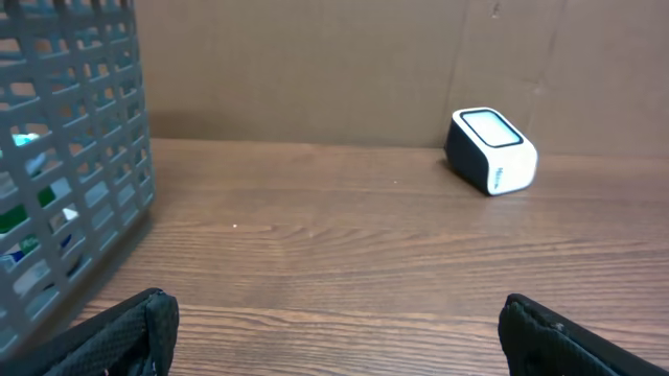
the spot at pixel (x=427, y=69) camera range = 0.56 m.
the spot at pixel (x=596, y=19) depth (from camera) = 0.51 m.
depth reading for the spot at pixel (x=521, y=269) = 0.35 m.
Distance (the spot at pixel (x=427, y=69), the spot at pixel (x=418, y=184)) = 0.20 m.
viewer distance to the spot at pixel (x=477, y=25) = 0.52 m.
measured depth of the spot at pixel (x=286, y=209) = 0.44 m.
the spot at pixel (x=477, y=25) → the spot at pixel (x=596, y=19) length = 0.18 m.
